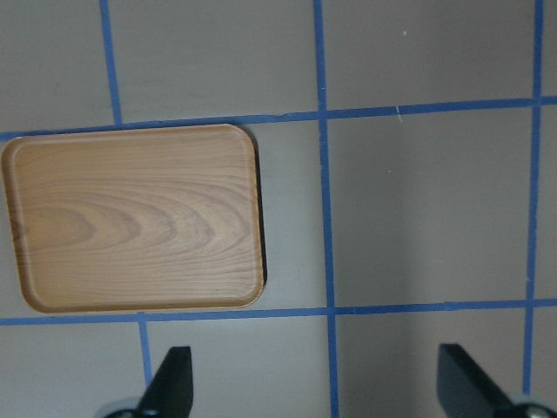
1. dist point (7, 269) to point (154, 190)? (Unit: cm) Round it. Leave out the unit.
22
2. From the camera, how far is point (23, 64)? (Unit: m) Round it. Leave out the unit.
0.47
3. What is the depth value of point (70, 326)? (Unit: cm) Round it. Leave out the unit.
52
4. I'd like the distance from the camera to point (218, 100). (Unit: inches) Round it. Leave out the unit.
18
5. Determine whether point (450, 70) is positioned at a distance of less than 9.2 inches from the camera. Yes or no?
No.
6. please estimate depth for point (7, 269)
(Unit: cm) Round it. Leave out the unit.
51
